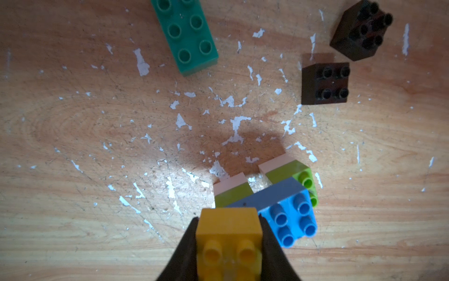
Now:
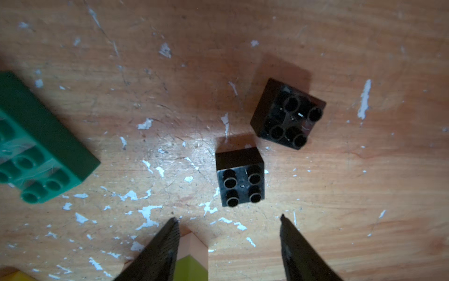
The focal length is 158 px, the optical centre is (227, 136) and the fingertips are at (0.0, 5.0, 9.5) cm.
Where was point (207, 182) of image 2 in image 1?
[291, 97]
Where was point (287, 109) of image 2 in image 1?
[372, 11]
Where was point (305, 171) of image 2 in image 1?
[366, 98]
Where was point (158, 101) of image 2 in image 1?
[271, 16]
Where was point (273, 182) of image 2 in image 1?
[342, 106]
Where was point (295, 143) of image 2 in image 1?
[375, 42]
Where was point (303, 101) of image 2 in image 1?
[379, 10]
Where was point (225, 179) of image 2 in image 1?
[325, 69]
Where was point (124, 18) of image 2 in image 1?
out of view
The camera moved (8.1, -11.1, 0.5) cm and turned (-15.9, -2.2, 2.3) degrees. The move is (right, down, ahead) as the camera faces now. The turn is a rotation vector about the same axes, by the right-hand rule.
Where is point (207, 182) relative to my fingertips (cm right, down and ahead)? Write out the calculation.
In image 1: (291, 97)
Lens distortion: small
Corrected for the turn = (291, 97) rotated by (15.9, 2.2, -2.3) degrees = (304, 41)
Parallax in y = 41 - 182 = -141 px
Pixels from centre = 41 - 136 = -95 px
Depth = (focal length * move down - pixels from centre * move ahead) / parallax = (158 * (-11.1) - (-95) * 0.5) / (-141) = (-1753.8 - (-47.5)) / (-141) = -1706.3 / (-141) = 12.1 cm
Right of the camera ~ -1.5 cm
Down from the camera ~ 3.3 cm
Offset = (right, down, depth) - fingertips = (-1.5, 3.3, 12.1) - (0.0, 5.0, 9.5) = (-1.5, -1.7, 2.6) cm
Is that point where the fingertips would close? no
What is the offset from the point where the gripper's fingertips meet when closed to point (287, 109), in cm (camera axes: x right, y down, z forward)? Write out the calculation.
In image 1: (372, 11)
Lens distortion: small
Corrected for the turn = (372, 11) rotated by (15.9, 2.2, -2.3) degrees = (432, -103)
Parallax in y = -103 - 109 = -212 px
Pixels from centre = -103 - 136 = -239 px
Depth = (focal length * move down - pixels from centre * move ahead) / parallax = (158 * (-11.1) - (-239) * 0.5) / (-212) = (-1753.8 - (-119.5)) / (-212) = -1634.3 / (-212) = 7.7 cm
Right of the camera = (x - centre x) * depth / focal length = (287 - 227) * 7.7 / 158 = 2.9 cm
Down from the camera = (y - centre y) * depth / focal length = (109 - 136) * 7.7 / 158 = -1.3 cm
Offset = (right, down, depth) - fingertips = (2.9, -1.3, 7.7) - (0.0, 5.0, 9.5) = (2.9, -6.3, -1.8) cm
Is that point where the fingertips would close? no
